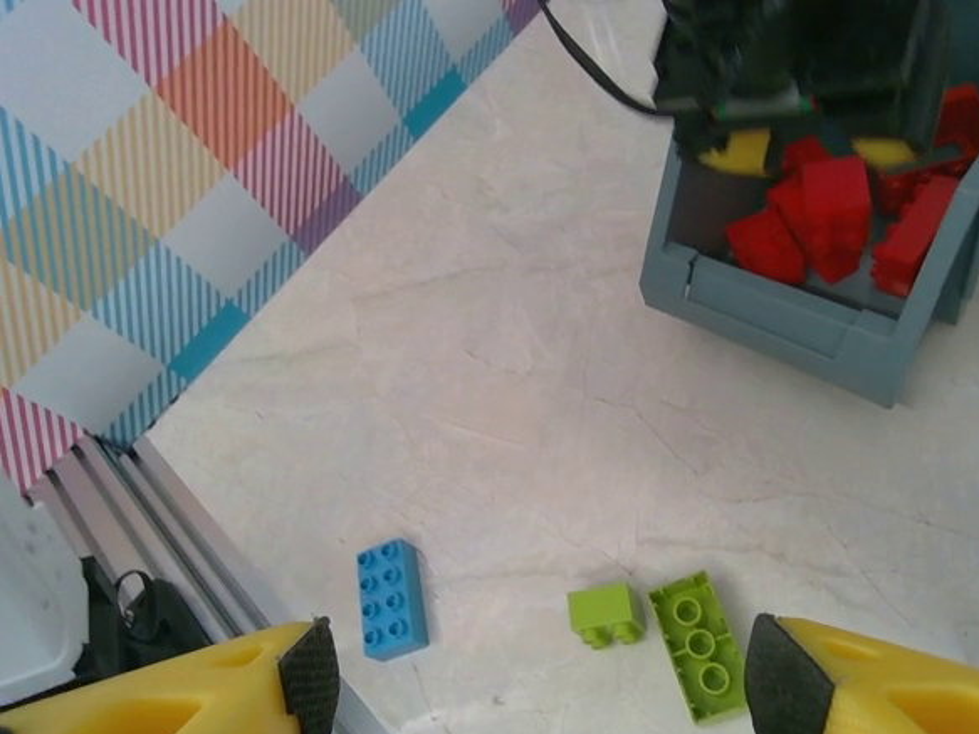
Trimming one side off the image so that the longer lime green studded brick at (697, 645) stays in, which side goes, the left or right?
Left.

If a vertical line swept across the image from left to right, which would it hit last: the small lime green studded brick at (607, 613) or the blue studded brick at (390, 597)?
The small lime green studded brick.

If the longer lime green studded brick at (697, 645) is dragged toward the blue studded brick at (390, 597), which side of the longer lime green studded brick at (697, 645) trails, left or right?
Right.

